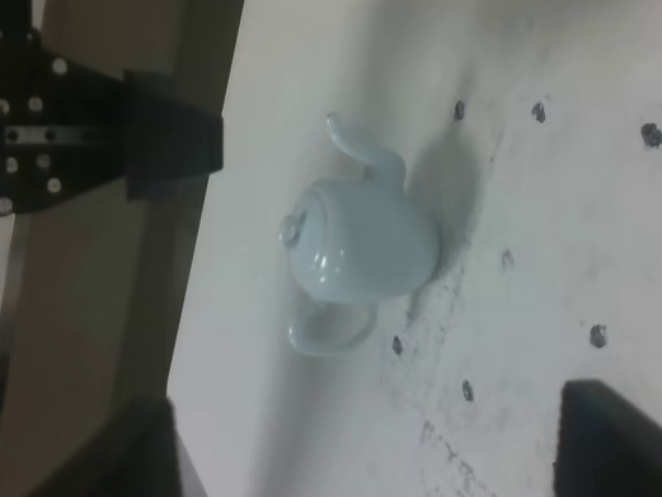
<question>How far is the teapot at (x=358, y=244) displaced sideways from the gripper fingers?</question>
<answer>Approximately 1.5 centimeters to the right.</answer>
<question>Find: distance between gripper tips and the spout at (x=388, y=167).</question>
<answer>30.5 centimeters.</answer>
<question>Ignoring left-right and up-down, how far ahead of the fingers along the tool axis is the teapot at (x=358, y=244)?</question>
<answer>About 24.3 centimeters, forward only.</answer>
